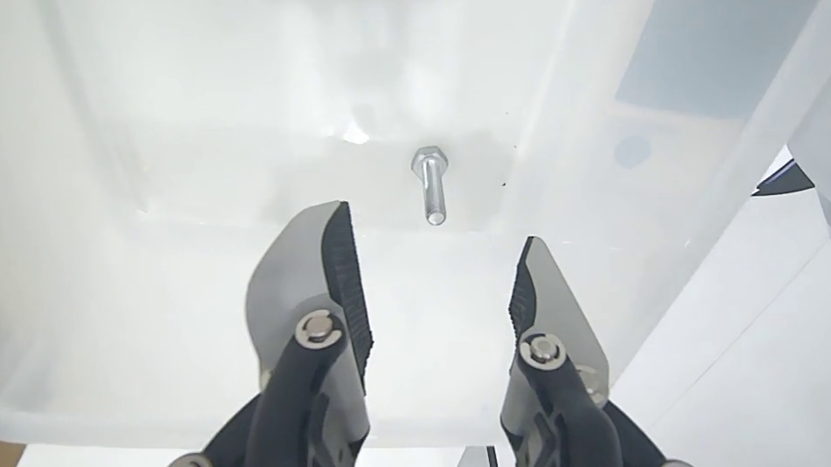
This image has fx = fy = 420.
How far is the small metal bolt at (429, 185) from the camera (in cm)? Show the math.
True size ≈ 3.3 cm
Edge pixels: (429, 146), (429, 223)
Size in the image = 223 − 146 = 77 px
Depth = focal length × true size ÷ size in the image = 420 × 3.3 ÷ 77 = 18.0 cm
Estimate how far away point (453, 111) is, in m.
0.169
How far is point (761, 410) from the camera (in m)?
1.937
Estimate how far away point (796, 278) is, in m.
1.313
